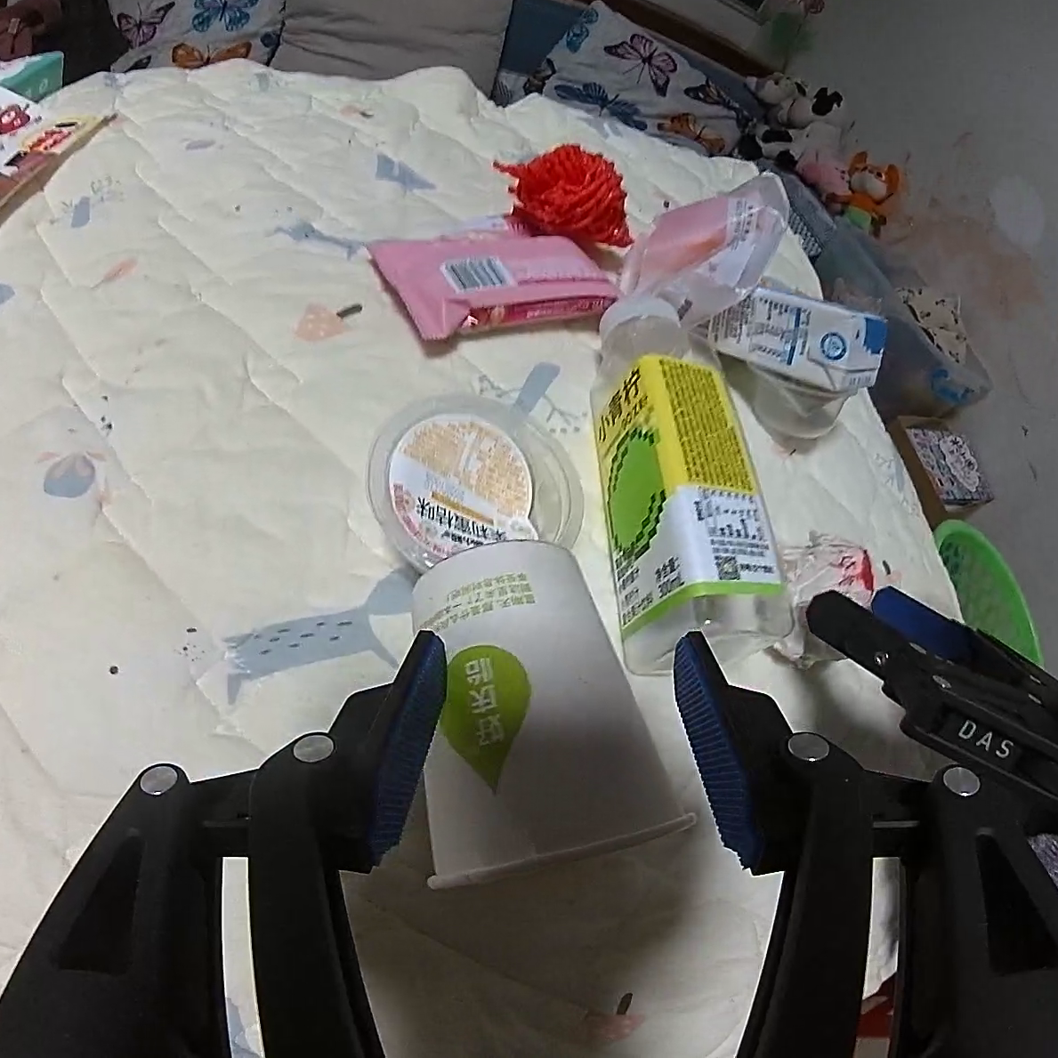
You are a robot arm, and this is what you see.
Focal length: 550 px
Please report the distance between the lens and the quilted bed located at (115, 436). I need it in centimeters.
Around 15.6 centimeters.
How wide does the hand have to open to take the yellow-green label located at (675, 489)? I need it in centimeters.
It's about 5.8 centimeters across.
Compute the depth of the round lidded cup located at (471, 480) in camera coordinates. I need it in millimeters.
Depth: 179 millimeters.
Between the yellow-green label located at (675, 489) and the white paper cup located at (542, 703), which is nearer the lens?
The white paper cup is closest.
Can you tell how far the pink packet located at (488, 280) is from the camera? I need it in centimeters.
Approximately 23.3 centimeters.
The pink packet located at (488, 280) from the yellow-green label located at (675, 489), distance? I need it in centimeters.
I get 13.3 centimeters.
